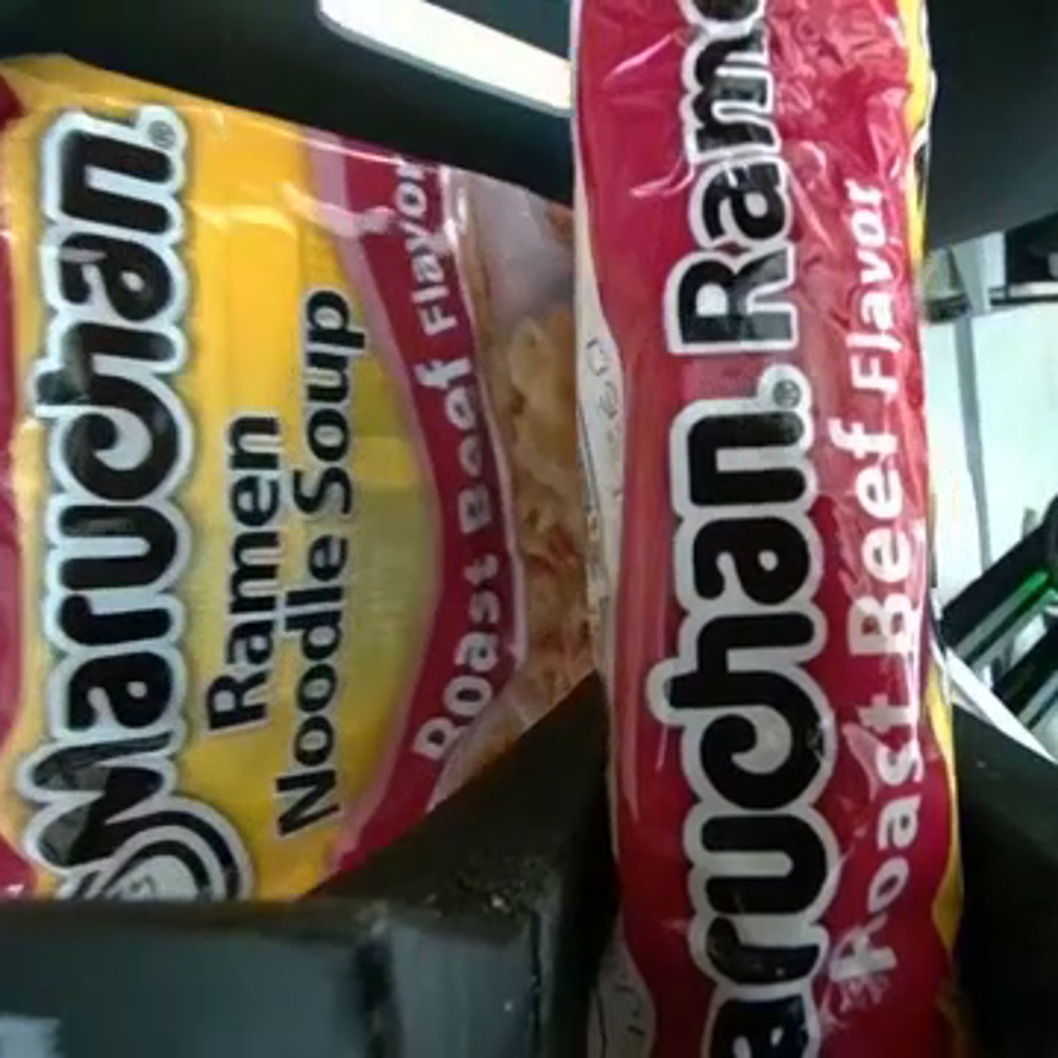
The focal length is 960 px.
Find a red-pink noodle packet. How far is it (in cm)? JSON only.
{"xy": [771, 530], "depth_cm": 7.1}
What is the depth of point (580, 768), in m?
0.08
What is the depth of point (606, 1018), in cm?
7.5
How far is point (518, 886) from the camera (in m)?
0.06
